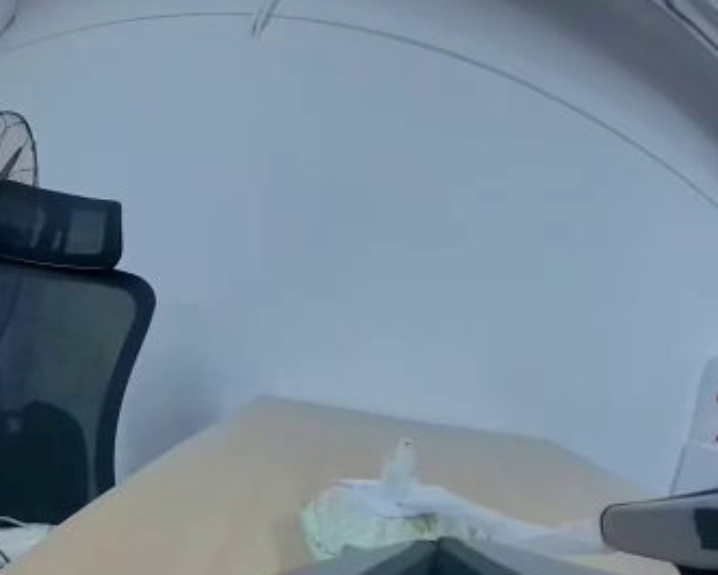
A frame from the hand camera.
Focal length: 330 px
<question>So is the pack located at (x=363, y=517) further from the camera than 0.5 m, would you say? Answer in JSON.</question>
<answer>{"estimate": false}</answer>
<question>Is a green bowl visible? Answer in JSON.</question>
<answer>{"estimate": false}</answer>
